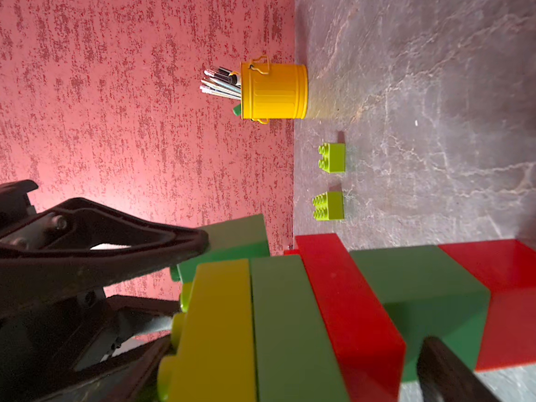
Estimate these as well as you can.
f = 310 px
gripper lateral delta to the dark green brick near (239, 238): 0.03 m to the left
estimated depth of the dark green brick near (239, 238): 0.14 m
